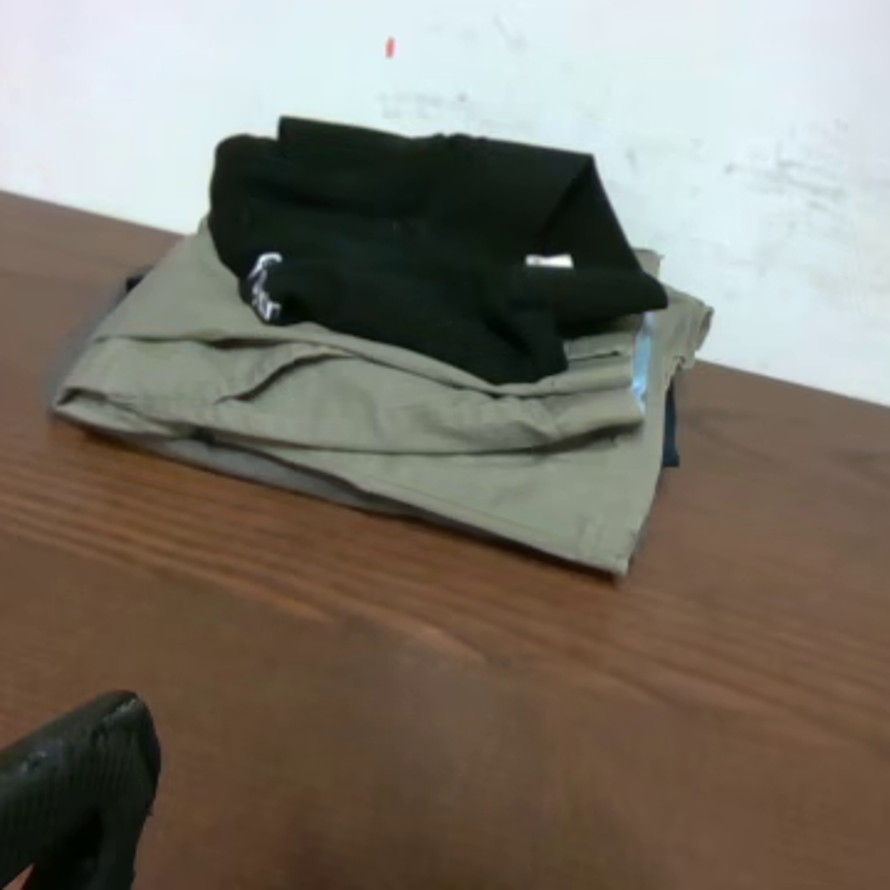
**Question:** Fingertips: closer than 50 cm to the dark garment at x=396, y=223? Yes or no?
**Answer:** Yes.

